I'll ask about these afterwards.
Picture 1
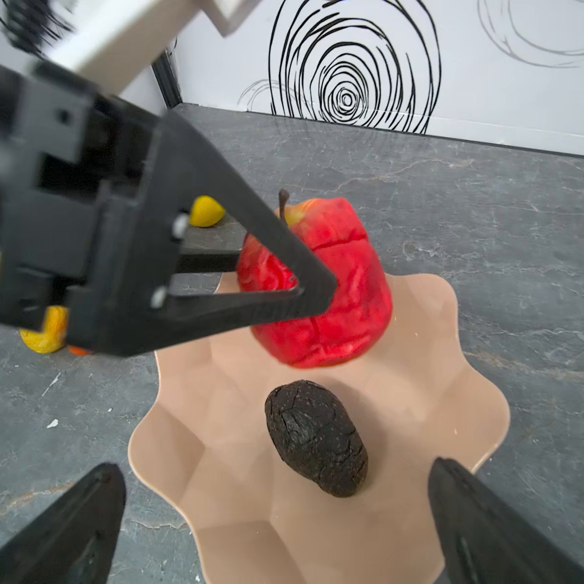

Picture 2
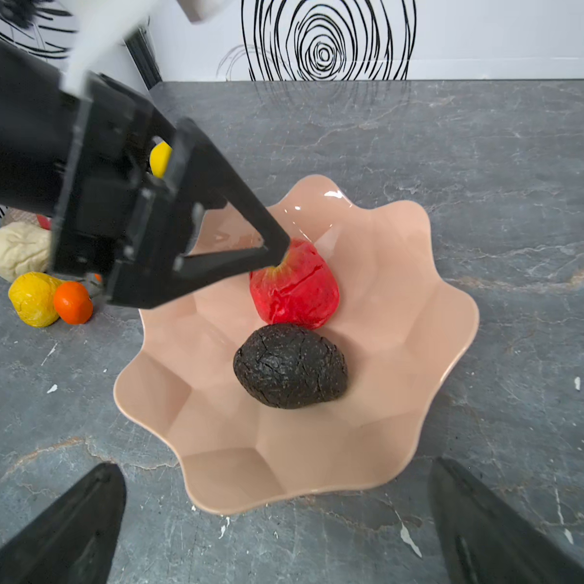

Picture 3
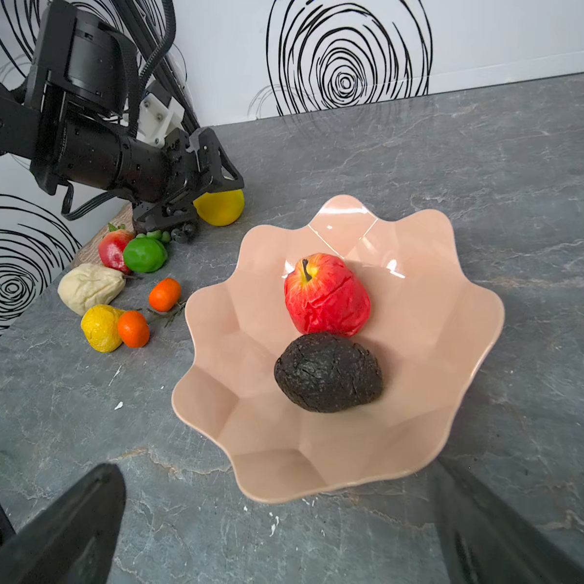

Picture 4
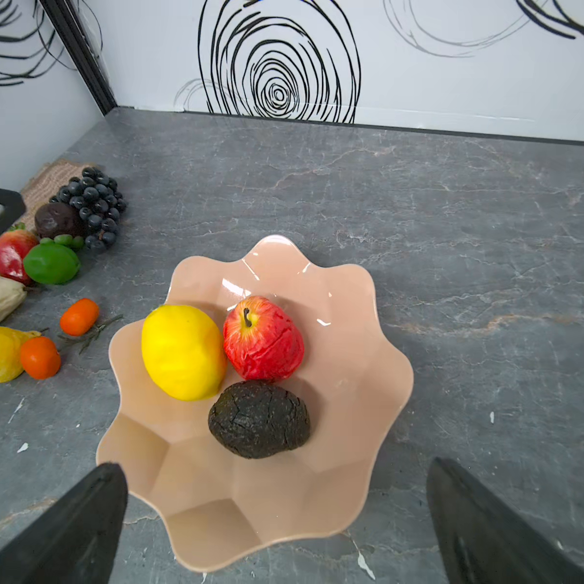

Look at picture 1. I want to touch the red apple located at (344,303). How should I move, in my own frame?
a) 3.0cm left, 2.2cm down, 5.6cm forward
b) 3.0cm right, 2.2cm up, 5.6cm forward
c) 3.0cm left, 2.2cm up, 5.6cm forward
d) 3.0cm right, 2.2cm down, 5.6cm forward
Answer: b
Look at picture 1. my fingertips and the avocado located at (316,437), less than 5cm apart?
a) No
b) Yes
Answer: a
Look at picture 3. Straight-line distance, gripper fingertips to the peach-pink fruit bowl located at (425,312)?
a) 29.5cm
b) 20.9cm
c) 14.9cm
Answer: b
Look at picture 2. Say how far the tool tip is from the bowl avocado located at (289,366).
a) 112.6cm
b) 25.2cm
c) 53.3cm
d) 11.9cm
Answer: d
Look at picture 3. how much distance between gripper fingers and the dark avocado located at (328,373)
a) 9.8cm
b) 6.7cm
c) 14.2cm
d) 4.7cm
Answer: c
